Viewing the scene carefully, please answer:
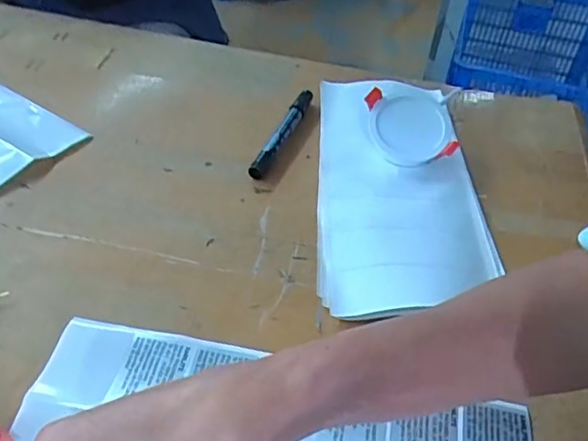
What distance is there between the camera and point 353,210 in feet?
1.601

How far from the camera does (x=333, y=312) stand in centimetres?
41.6

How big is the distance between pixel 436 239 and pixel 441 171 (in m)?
0.089

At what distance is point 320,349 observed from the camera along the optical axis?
0.792 feet

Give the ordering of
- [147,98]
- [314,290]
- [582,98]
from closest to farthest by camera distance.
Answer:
1. [314,290]
2. [147,98]
3. [582,98]

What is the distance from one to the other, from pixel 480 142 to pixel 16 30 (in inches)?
20.33

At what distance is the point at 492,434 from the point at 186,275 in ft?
0.754

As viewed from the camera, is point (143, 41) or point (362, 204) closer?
point (362, 204)

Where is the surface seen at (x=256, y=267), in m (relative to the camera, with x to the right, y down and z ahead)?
(-0.028, 0.035, 0.448)

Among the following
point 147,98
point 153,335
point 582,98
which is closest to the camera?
point 153,335

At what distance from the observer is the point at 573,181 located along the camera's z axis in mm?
557

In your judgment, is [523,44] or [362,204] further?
[523,44]

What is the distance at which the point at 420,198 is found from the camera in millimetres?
507

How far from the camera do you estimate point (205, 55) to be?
26.95 inches

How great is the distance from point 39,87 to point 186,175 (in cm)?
20.4

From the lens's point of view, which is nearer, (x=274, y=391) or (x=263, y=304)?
(x=274, y=391)

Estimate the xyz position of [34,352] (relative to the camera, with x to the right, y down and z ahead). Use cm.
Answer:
(-16.5, 8.3, 38.0)

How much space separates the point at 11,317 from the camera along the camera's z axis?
0.398m

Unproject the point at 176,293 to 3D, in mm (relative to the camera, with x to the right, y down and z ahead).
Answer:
(-83, 52, 425)

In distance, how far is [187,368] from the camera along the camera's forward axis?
1.238 feet

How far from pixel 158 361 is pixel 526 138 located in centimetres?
42.2

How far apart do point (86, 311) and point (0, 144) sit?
197 millimetres

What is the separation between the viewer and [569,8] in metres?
2.130
